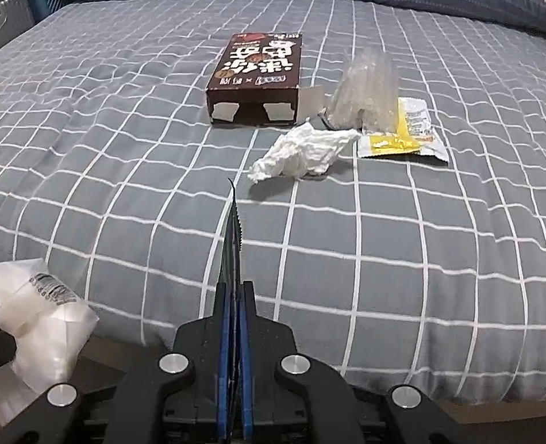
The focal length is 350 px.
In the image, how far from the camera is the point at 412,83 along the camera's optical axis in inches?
16.10

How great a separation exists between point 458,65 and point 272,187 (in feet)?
1.377

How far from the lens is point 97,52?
535 millimetres

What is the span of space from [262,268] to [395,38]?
0.540m

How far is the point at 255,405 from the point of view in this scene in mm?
69

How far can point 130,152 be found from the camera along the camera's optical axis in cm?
32.5

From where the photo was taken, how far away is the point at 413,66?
0.454 m

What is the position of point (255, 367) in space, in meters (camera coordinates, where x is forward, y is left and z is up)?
(0.081, 0.004, -0.035)

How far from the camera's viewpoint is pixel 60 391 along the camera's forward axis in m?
0.062

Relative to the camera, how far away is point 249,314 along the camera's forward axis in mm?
101

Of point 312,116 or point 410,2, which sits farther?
point 410,2

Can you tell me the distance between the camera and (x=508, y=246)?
24.0 centimetres

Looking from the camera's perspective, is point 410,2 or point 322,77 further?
point 410,2

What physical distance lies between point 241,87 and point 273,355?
0.941 feet

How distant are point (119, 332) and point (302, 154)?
0.642 ft

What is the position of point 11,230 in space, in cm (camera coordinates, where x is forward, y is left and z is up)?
(26.2, 24.0, -1.0)

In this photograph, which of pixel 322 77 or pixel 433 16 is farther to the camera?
pixel 433 16

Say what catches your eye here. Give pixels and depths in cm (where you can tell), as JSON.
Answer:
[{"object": "grey checked bed", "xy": [400, 263], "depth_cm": 22.9}, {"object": "brown box", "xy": [256, 74], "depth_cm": 33.3}, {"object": "clear plastic wrapper", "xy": [363, 92]}, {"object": "yellow packet", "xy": [400, 132], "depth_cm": 32.2}, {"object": "crumpled white tissue", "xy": [302, 157], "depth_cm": 27.0}]
